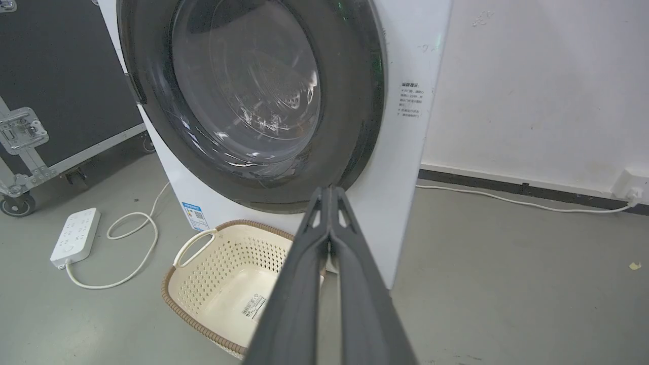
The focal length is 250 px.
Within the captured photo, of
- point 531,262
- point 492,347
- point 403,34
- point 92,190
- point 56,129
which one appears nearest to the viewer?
point 403,34

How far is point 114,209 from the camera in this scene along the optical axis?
35.66 inches

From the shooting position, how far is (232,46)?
41.9 cm

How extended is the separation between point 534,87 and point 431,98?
2.010ft

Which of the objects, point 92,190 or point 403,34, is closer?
point 403,34

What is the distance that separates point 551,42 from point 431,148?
42.7cm

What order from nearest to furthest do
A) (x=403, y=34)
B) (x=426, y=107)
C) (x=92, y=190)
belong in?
(x=403, y=34)
(x=426, y=107)
(x=92, y=190)

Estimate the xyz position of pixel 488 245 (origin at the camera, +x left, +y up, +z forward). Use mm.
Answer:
(-473, -184, 700)

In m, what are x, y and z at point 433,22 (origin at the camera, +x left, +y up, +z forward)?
(-0.125, 0.181, 0.276)

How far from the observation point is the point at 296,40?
1.208ft

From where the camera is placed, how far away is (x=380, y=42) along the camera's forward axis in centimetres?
27.2

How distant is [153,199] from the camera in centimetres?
94.6

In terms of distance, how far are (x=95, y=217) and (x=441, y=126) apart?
4.089 ft

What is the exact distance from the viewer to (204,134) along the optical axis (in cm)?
50.9

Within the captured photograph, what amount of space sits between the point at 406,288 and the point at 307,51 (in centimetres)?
56.8

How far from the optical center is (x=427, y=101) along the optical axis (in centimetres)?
32.3

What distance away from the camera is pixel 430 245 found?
0.71 meters

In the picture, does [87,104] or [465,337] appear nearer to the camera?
[465,337]

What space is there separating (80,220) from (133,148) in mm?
600

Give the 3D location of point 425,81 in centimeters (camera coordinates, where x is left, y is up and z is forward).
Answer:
(-12.9, 12.6, 31.2)

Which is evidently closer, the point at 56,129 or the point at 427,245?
the point at 427,245

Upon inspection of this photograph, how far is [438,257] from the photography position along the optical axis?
0.68 metres

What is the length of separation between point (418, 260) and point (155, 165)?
1.21 meters
